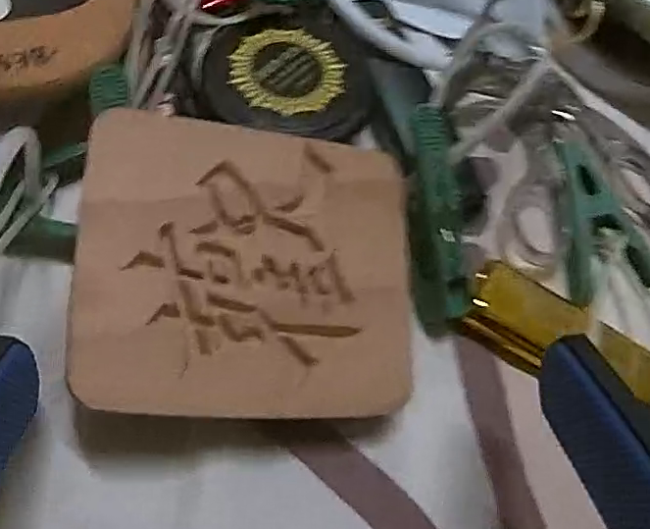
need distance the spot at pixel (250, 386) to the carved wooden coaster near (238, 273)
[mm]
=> Around 23 mm, point to point.
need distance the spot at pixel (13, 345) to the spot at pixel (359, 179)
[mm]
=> Around 85 mm, point to point.
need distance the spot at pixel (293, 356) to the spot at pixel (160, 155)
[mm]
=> Around 51 mm, point to point.
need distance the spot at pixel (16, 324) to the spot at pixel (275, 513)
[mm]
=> Around 74 mm, point to point.
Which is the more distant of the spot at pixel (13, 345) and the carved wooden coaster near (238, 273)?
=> Farther: the carved wooden coaster near (238, 273)
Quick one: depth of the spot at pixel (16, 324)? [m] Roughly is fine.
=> 0.13 m or so.
